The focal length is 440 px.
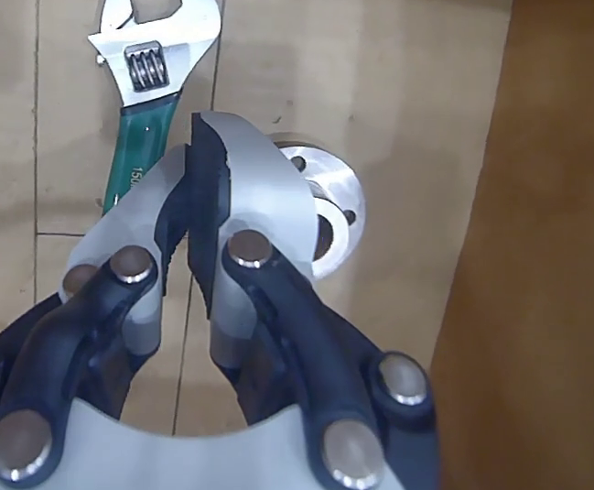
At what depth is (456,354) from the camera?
0.699 ft

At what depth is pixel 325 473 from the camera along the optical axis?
6.4 cm

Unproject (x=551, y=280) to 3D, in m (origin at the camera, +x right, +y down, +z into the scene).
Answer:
(0.085, 0.011, 0.169)

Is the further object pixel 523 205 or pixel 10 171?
pixel 523 205

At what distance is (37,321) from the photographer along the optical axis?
0.077 metres

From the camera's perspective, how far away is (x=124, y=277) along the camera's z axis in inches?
3.22

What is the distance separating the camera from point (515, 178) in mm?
177

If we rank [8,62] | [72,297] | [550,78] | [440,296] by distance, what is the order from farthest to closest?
[440,296] > [550,78] > [8,62] > [72,297]

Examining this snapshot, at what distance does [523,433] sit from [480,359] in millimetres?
28

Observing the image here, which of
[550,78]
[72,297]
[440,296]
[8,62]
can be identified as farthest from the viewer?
[440,296]

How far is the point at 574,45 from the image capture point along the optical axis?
0.149m

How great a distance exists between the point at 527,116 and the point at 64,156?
169 millimetres

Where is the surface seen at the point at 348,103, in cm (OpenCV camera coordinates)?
(1.9, -5.2, 16.1)

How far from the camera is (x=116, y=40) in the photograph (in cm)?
12.5

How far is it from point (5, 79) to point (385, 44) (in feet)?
0.450

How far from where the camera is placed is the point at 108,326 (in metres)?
0.079

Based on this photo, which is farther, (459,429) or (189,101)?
(459,429)

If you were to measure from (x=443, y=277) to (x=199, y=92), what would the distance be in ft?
0.429

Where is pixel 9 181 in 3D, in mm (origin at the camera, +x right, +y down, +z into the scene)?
(-104, -20, 142)

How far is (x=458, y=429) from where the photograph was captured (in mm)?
214

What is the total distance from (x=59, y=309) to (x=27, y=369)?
12 millimetres

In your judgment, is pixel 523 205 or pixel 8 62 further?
pixel 523 205

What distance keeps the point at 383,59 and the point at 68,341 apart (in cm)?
14.0
